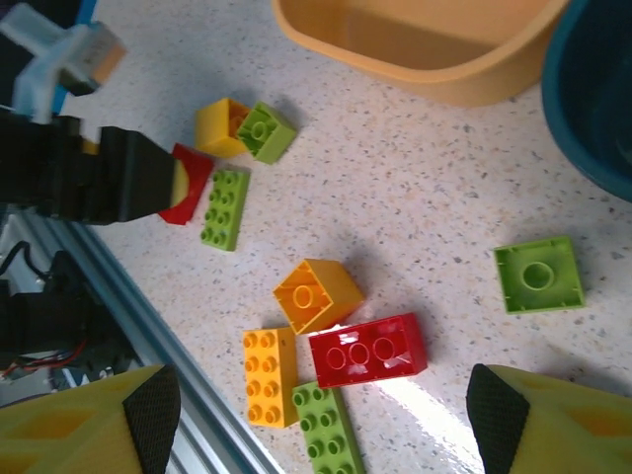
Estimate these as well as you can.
the yellow brick at (x=218, y=120) lateral position vs fingertips = 7.7 cm left
Wrist image vertical direction from the tool axis for the yellow brick at (x=218, y=120) = up
forward gap from the jaw tips along the tool axis to the yellow brick at (x=218, y=120) = 23.1 cm
measured fingertip distance to the red lego at (x=380, y=350) = 12.7 cm
the yellow lego at (x=319, y=293) forward offset from the gripper tips along the tool axis = 11.6 cm
